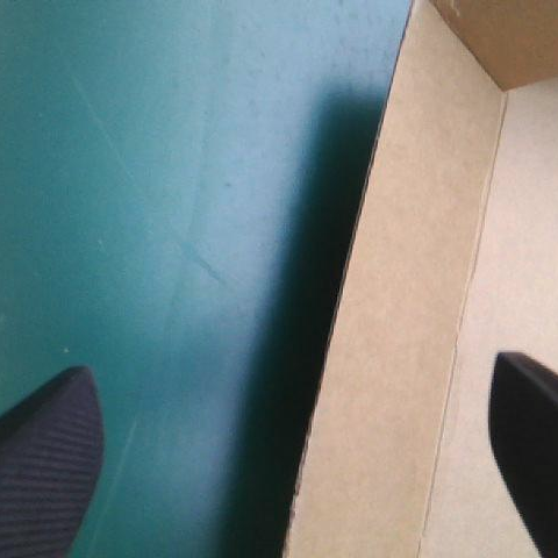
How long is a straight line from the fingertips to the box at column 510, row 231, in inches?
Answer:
about 8.5 inches
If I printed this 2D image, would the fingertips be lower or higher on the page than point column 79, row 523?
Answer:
higher
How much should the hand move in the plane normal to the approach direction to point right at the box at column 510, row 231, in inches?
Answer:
right by 4.5 inches, down by 1.0 inches
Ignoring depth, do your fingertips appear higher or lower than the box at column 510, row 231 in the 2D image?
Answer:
lower
